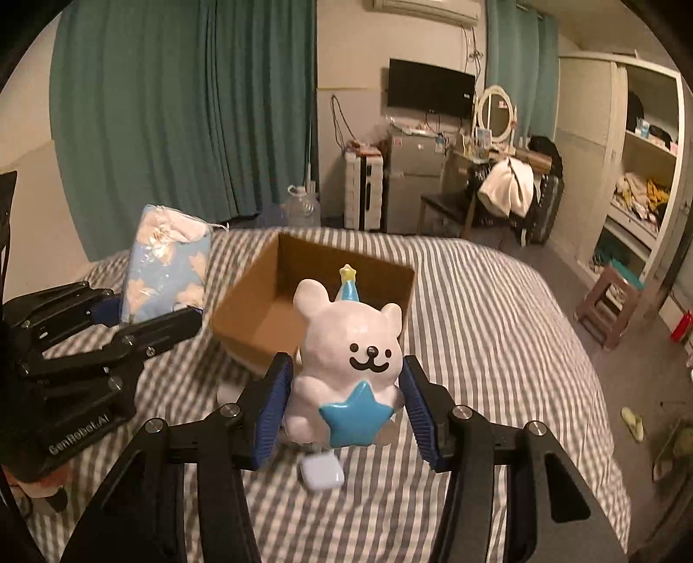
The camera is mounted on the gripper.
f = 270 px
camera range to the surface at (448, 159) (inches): 77.3
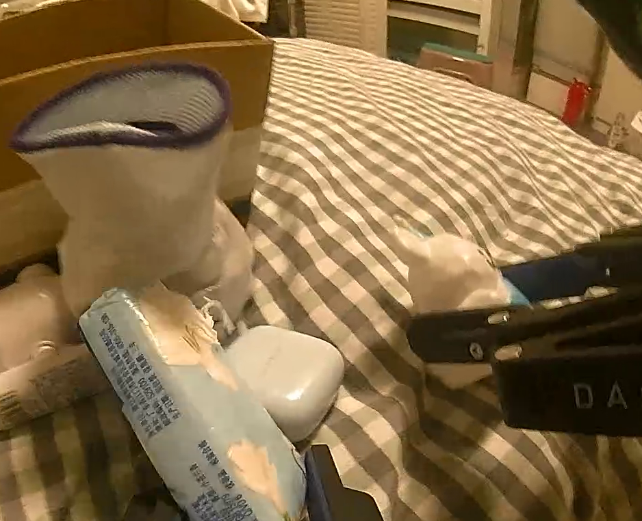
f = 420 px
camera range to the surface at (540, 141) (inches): 13.7
